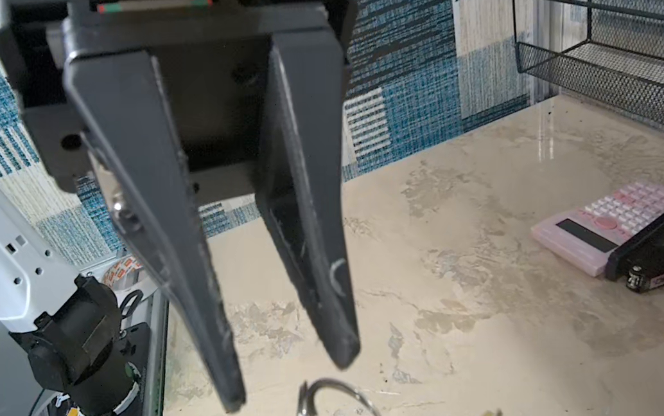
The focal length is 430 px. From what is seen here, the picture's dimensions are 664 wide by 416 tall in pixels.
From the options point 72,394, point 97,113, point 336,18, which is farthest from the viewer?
point 72,394

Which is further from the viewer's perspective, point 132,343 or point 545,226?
point 132,343

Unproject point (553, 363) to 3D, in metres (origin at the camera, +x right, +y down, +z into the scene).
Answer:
(0.191, 0.127, 0.396)

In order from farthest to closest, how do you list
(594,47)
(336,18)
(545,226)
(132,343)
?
(594,47), (132,343), (545,226), (336,18)

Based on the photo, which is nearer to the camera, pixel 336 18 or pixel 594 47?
pixel 336 18

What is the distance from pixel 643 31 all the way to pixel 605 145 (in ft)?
0.492

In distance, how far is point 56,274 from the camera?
0.392 m

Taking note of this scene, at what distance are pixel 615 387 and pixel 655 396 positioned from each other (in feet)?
0.083

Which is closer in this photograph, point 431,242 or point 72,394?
point 72,394

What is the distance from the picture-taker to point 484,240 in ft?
1.765

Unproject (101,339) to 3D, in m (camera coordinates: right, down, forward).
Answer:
(-0.235, 0.125, 0.421)

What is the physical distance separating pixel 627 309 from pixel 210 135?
42.9 centimetres

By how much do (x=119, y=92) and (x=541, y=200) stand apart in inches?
22.13

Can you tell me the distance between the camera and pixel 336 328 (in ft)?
0.347

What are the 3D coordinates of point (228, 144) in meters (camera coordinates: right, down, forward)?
(-0.037, -0.021, 0.150)

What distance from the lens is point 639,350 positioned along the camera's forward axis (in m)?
0.387

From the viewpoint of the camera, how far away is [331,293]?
0.106 metres

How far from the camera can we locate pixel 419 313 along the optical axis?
476mm

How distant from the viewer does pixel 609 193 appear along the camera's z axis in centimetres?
54.7

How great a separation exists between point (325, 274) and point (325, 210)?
0.59 inches

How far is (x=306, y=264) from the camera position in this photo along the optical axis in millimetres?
124

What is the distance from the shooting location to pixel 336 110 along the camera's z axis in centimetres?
11.9

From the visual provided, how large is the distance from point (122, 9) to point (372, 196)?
571 mm
